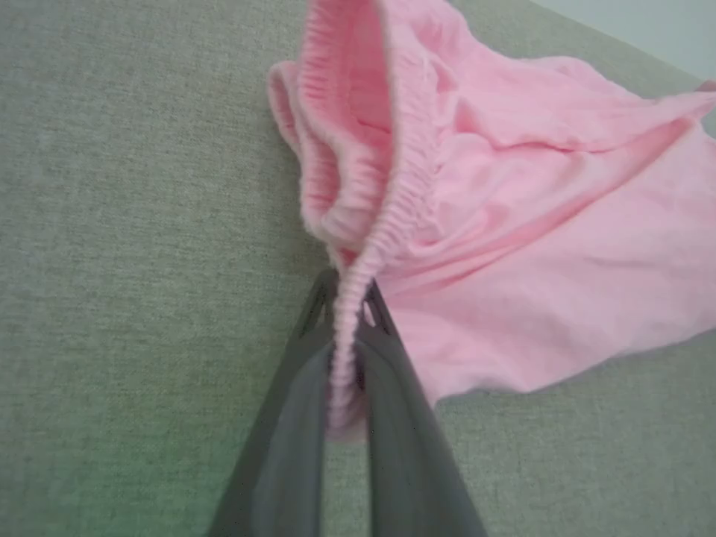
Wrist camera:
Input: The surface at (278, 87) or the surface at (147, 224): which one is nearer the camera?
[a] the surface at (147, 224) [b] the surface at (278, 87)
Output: [a] the surface at (147, 224)
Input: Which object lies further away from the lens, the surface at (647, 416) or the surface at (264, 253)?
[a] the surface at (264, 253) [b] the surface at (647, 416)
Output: [b] the surface at (647, 416)
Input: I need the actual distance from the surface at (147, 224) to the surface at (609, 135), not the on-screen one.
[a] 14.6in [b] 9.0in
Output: [b] 9.0in
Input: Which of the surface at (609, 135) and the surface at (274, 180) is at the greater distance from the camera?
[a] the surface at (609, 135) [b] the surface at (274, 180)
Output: [a] the surface at (609, 135)
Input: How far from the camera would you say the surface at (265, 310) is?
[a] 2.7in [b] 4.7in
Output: [b] 4.7in
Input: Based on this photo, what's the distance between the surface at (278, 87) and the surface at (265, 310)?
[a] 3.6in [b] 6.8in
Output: [a] 3.6in
